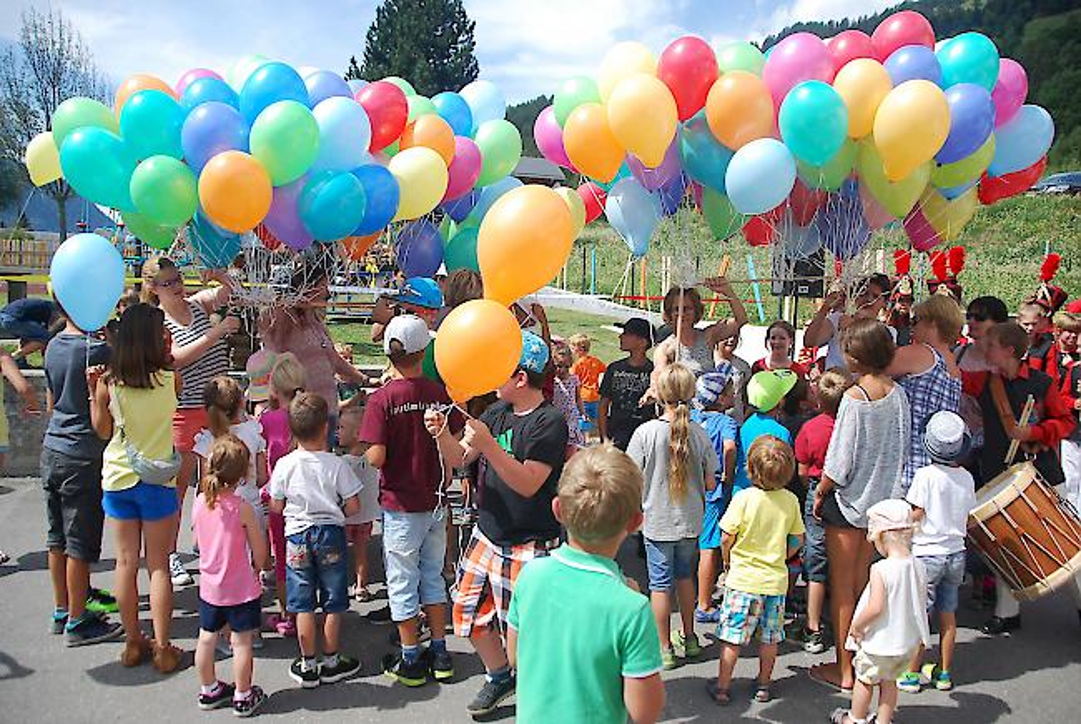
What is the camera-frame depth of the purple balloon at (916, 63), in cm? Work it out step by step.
Edge pixels: (884, 65), (940, 65)
True size across the view: about 33.9 cm
Apparent size = 940 - 884 = 56 px
Focal length: about 810 px
Depth = focal length * true size / apparent size = 810 * 33.9 / 56 = 490.3 cm
